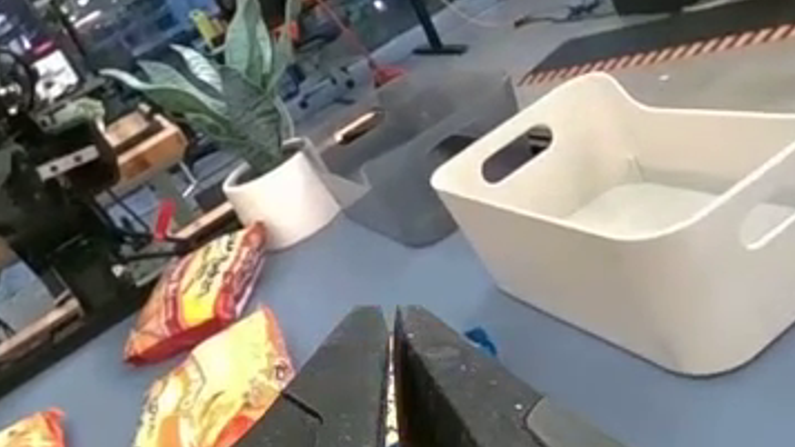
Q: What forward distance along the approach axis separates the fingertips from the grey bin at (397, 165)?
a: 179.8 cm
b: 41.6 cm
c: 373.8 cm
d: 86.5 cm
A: b
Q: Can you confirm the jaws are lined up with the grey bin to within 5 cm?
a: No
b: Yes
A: a
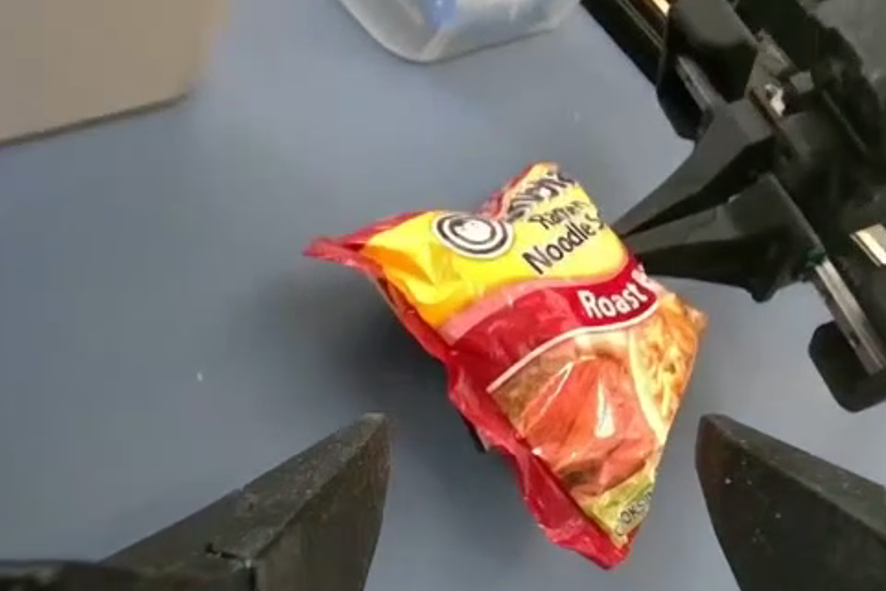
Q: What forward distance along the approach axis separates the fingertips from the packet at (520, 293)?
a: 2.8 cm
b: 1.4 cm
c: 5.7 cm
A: c
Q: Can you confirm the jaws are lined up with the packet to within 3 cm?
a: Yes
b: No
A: a
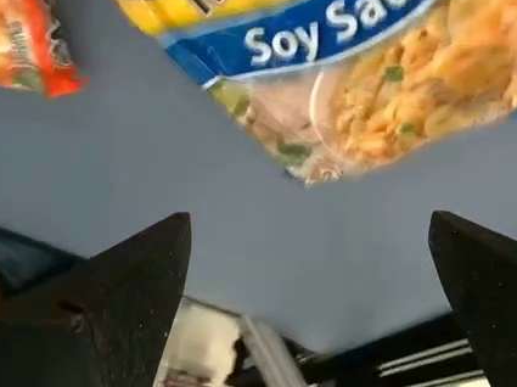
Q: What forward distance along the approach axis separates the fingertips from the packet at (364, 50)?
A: 1.0 cm
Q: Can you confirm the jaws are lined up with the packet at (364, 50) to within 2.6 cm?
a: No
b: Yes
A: a
